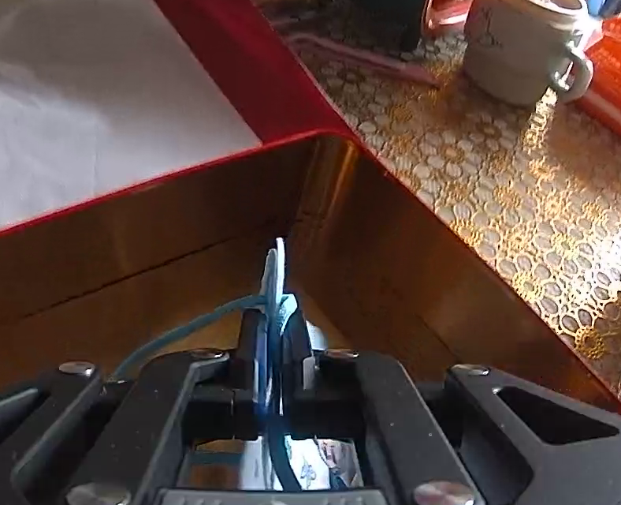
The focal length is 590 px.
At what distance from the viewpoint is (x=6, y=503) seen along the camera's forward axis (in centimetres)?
5.5

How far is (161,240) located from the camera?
228 mm

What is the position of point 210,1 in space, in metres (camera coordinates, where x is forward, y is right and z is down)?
(0.308, -0.056, -0.140)

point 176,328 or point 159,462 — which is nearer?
point 159,462

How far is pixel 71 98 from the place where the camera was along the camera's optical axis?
30.6cm

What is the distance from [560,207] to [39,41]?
332 mm

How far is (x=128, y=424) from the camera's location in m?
0.074

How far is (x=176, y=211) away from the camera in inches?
8.75

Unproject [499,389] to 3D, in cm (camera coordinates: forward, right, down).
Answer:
(8.7, 2.9, 2.2)

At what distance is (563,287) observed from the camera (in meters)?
0.298

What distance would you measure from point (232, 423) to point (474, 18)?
0.367 metres

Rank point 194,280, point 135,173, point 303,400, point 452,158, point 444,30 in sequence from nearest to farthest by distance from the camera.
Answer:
point 303,400
point 194,280
point 135,173
point 452,158
point 444,30

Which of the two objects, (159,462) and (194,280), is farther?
(194,280)

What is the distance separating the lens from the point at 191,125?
306 mm

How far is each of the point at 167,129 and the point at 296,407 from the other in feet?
0.782

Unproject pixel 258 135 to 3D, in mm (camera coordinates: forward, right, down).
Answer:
(310, -28, -62)

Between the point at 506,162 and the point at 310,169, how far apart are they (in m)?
0.166

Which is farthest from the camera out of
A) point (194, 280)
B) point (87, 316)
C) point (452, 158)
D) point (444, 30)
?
point (444, 30)

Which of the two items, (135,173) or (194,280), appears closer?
(194,280)

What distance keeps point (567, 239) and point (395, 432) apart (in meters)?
0.286

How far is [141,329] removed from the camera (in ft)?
0.747

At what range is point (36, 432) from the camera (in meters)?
0.070

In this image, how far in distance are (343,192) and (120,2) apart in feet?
0.586
